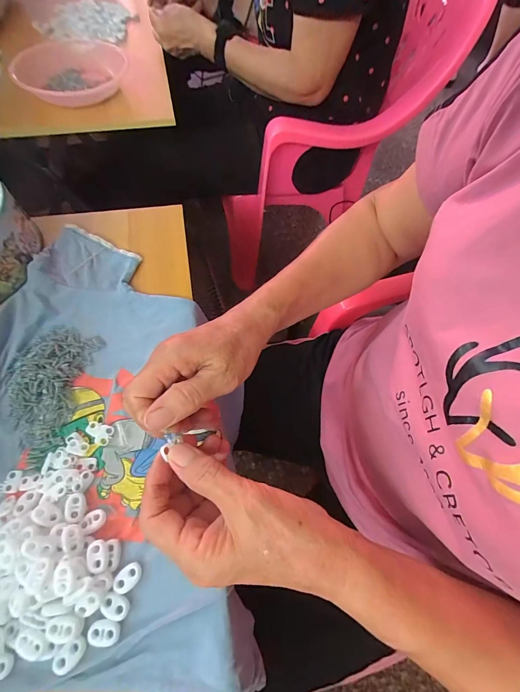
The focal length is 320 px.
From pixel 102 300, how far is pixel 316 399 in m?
0.332

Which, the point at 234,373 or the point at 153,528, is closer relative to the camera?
the point at 153,528

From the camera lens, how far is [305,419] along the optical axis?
50.8cm

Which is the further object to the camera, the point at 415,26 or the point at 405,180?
the point at 415,26

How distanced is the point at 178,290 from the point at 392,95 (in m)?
0.649

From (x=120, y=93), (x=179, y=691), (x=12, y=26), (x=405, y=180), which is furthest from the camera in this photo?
(x=12, y=26)

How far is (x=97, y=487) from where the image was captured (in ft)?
0.929

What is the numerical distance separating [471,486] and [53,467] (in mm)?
320

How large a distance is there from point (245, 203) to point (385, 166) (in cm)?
84.8

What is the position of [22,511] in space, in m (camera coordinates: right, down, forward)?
(-0.197, 0.137, 0.265)

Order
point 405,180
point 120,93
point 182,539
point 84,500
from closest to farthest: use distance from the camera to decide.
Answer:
point 182,539
point 84,500
point 405,180
point 120,93

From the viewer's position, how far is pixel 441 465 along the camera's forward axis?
0.679 feet

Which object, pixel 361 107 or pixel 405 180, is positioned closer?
pixel 405 180

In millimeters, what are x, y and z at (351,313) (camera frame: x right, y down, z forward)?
(132, -48, 472)

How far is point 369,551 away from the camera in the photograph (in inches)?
8.11

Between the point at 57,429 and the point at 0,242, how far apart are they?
0.680 feet

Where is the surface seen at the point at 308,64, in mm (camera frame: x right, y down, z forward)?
(91, -533, 615)

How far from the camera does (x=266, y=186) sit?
28.98 inches

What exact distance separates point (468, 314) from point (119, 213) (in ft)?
1.461

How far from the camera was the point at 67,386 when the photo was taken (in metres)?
0.323

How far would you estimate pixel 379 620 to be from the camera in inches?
7.39

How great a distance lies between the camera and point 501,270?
0.167 m

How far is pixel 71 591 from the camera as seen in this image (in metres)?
0.234
